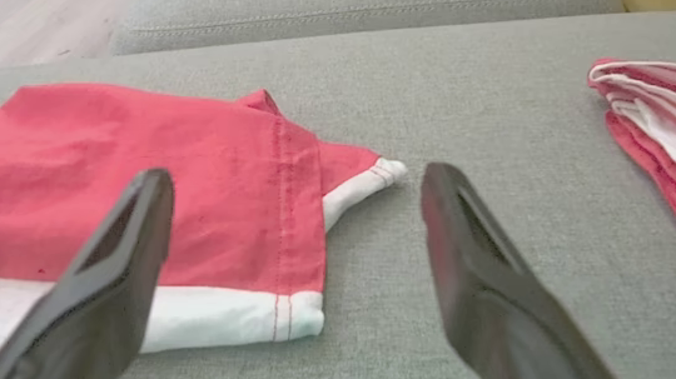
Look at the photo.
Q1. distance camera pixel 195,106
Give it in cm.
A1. 28.1 cm

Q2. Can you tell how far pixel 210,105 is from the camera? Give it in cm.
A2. 28.1 cm

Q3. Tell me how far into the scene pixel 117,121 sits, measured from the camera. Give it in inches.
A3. 11.2 in

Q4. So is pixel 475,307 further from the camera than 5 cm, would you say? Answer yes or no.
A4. Yes

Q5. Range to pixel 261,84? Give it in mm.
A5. 387 mm

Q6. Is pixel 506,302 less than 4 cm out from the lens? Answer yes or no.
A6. No

